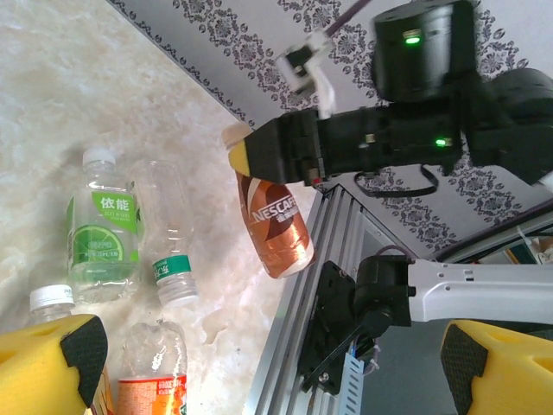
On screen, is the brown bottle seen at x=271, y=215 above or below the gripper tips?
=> Above
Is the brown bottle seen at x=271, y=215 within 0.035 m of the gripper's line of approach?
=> No
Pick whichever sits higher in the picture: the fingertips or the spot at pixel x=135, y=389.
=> The fingertips
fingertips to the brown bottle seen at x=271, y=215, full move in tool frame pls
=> 0.002 m to the left, 0.076 m down and 0.222 m forward
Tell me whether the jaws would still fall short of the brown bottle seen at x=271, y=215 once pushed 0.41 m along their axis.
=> No
